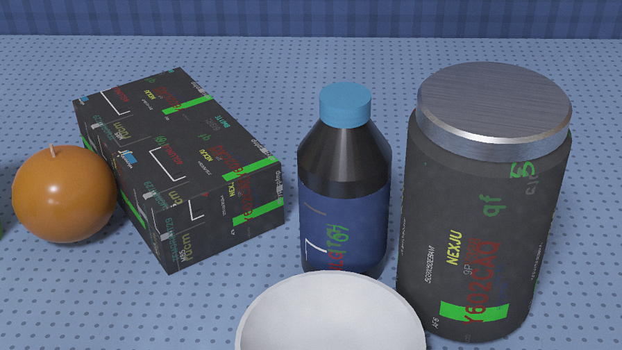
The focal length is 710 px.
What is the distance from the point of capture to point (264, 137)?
605 millimetres

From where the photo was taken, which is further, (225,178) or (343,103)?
(225,178)

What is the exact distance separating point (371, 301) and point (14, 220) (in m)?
0.278

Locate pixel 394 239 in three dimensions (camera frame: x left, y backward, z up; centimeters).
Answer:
(-5.9, -50.2, -4.6)

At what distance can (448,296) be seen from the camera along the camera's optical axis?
0.403 meters

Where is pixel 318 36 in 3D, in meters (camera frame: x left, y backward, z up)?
(-0.008, -0.749, 0.147)

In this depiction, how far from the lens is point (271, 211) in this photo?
0.501 m

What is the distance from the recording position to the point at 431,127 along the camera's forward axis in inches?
13.98

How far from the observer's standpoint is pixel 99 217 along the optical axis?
48.4 centimetres

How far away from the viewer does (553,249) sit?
0.491 meters

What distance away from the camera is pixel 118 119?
527 mm

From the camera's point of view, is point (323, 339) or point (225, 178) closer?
point (323, 339)

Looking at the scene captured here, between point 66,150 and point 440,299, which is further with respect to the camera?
point 66,150

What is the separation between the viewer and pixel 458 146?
34.6 centimetres

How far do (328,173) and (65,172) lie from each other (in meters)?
0.183

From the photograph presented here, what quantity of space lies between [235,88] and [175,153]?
0.630 ft

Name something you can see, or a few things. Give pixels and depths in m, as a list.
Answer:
- jar (480, 196): 0.354 m
- box (182, 167): 0.478 m
- bottle (344, 185): 0.409 m

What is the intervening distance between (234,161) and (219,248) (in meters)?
0.062
